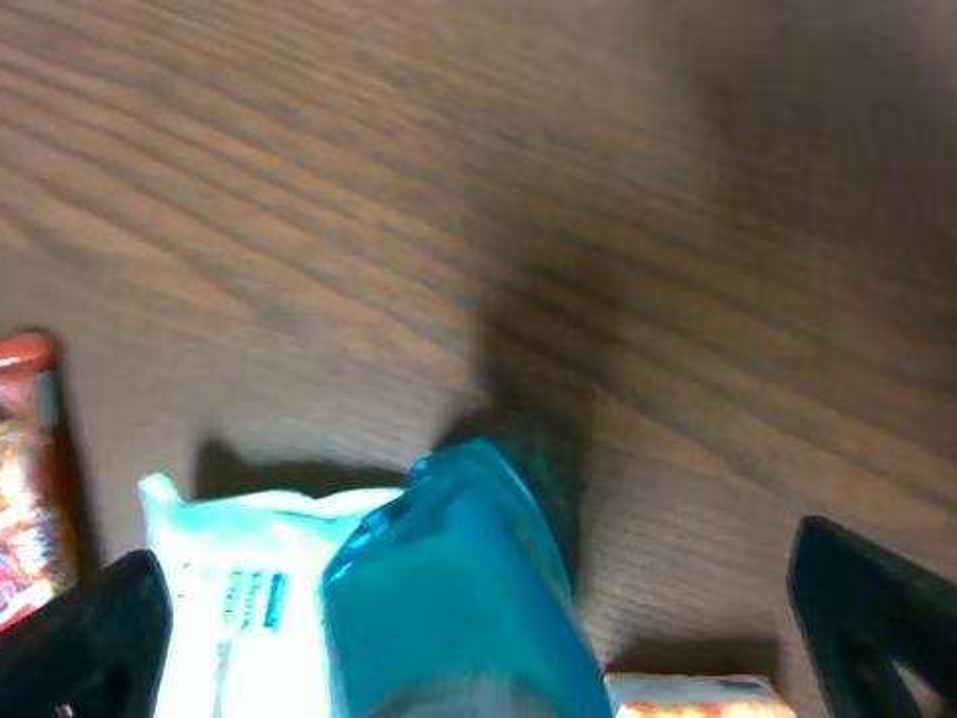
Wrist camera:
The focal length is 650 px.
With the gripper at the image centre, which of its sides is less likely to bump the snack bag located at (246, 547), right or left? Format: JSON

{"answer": "right"}

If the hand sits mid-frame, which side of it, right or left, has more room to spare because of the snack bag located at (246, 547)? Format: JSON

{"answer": "right"}

